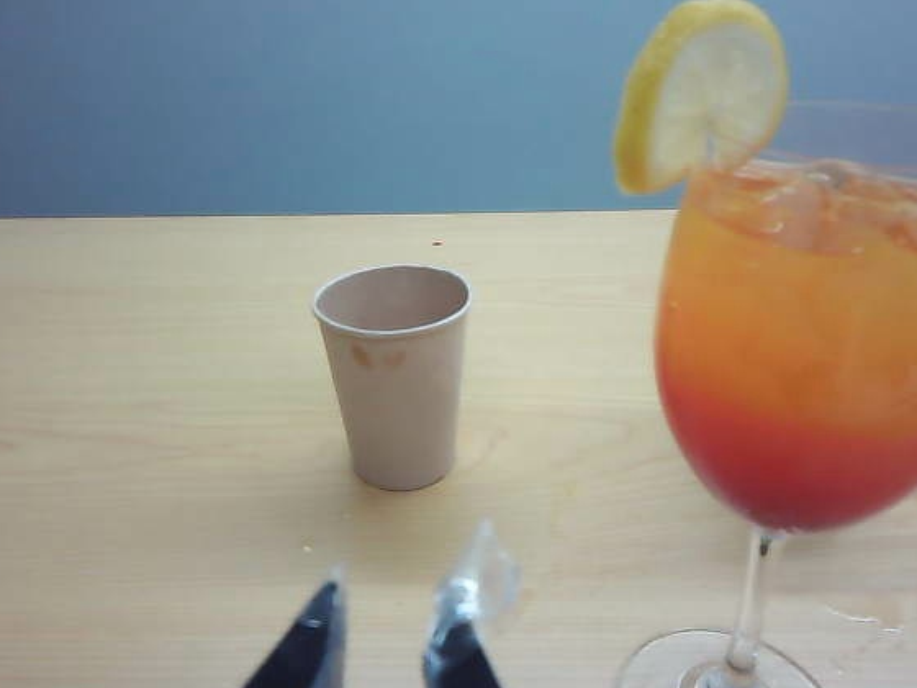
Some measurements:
What movement along the gripper's own three axes takes its tips to the thin yellow lemon slice seen at [701, 92]?
A) right 6.3 centimetres; up 4.1 centimetres; forward 10.8 centimetres
B) left 6.3 centimetres; down 4.1 centimetres; forward 10.8 centimetres
C) left 6.3 centimetres; up 4.1 centimetres; forward 10.8 centimetres
D) right 6.3 centimetres; down 4.1 centimetres; forward 10.8 centimetres
Answer: A
Are you pointing at the beige paper cup seen at [395, 372] closely enough that the miss is under 5 centimetres?
A) Yes
B) No
Answer: B
